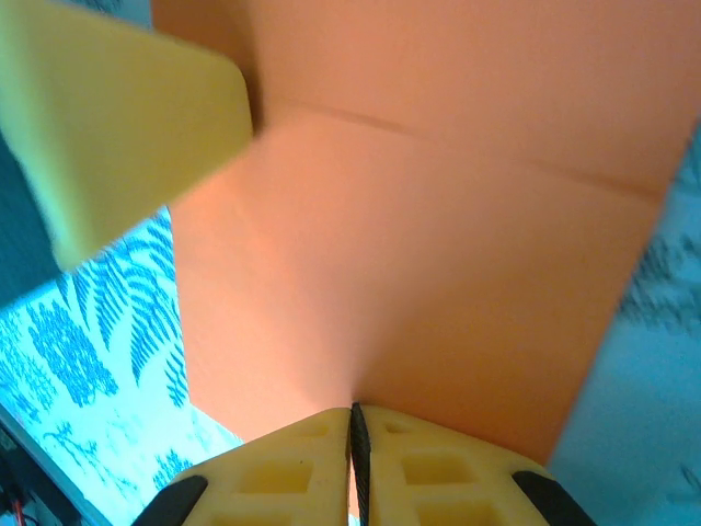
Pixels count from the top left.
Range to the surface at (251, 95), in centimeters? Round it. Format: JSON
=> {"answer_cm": 8}
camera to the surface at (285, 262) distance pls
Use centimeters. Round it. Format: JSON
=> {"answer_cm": 9}
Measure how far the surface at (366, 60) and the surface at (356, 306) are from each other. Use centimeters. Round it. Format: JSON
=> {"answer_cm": 4}
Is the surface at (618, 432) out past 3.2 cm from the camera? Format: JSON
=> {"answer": true}
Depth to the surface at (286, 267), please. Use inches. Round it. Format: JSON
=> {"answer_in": 4}
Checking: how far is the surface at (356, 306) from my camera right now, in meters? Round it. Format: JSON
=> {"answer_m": 0.08}
